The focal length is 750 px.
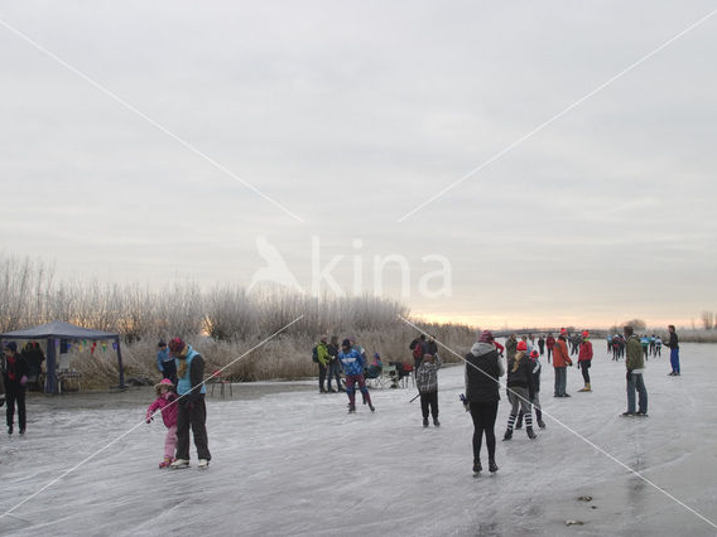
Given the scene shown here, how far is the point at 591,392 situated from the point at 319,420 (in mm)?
9073

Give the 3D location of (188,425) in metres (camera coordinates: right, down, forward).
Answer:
(-2.51, 2.32, 11.11)

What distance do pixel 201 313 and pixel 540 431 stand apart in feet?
122

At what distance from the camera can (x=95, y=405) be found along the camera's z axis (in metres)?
22.6

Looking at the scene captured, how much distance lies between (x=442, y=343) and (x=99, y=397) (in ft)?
103

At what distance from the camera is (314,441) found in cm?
1352

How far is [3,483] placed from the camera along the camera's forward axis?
10.1 m

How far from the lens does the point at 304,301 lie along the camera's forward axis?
5328cm

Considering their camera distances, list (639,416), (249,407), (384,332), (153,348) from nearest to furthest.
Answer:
(639,416), (249,407), (153,348), (384,332)

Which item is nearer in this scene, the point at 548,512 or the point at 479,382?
the point at 548,512

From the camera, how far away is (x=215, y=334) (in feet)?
160

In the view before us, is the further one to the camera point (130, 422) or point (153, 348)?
point (153, 348)

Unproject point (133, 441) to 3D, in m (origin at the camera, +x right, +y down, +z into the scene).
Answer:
(-4.24, 3.27, 14.16)

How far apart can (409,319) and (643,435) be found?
4983 centimetres

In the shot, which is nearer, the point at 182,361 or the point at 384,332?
the point at 182,361

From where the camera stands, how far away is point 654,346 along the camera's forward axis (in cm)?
6084

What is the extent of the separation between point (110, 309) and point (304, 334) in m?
12.0

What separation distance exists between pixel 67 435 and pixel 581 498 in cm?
1100

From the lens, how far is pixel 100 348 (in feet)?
106

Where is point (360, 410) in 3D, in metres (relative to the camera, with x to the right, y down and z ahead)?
(0.05, 3.65, 19.36)

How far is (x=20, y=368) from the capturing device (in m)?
15.3

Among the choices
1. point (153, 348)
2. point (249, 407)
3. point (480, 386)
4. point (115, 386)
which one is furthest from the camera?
point (153, 348)

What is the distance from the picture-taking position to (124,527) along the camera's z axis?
7488mm
